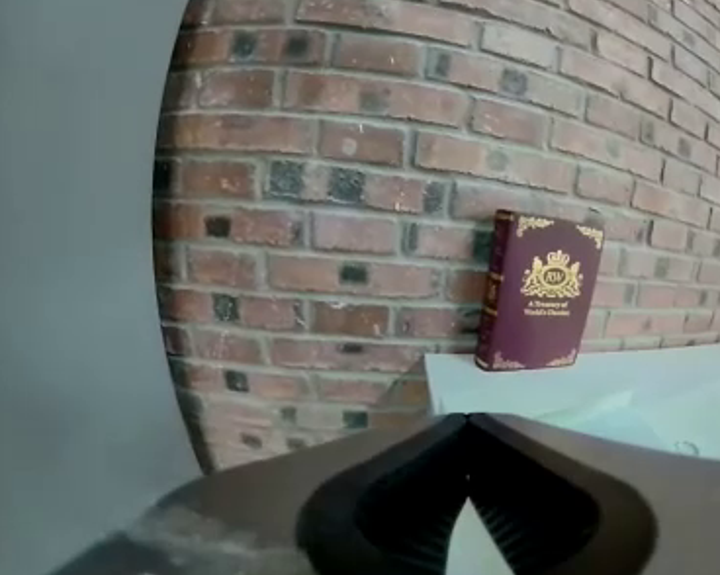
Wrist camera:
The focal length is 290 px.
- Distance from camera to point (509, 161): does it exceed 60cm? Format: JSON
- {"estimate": false}
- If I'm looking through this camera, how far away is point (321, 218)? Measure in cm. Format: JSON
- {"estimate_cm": 38.3}
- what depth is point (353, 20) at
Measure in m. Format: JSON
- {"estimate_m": 0.304}
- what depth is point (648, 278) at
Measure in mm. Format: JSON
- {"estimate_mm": 357}
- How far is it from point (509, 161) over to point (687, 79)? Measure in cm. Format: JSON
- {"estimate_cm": 43.1}
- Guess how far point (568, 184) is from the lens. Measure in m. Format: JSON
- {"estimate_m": 0.332}
